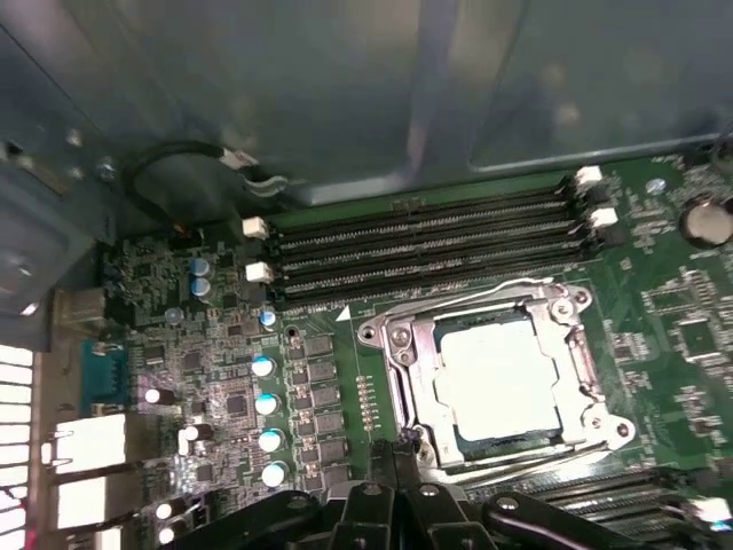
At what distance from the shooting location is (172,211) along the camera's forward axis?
0.192m

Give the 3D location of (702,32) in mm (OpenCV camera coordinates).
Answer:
(111, -81, 147)

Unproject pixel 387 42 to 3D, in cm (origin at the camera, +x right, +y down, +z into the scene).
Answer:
(0.7, -7.0, 13.2)

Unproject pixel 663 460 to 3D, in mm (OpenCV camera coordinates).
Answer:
(119, 72, 179)

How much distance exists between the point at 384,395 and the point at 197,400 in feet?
0.254

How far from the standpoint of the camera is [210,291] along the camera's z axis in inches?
7.68

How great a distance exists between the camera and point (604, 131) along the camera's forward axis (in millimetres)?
196

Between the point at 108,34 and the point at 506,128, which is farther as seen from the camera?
the point at 506,128

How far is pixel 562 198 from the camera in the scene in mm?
208

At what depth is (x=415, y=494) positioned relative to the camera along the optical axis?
0.350 feet

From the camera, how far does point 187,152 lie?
0.524ft

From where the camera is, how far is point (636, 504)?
6.76 inches

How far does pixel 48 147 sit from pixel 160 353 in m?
0.092

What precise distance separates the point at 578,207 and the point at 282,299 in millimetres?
135

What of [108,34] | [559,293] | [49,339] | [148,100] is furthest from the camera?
[559,293]

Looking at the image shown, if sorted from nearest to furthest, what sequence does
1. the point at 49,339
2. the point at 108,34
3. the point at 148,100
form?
the point at 108,34 < the point at 148,100 < the point at 49,339

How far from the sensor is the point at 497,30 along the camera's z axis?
0.436 feet

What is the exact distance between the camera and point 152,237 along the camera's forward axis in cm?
20.9

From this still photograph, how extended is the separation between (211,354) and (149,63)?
0.114 metres

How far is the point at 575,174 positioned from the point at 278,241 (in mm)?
135

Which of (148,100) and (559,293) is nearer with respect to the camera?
(148,100)

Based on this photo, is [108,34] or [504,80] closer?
[108,34]

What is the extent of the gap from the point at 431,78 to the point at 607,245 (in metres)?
0.103
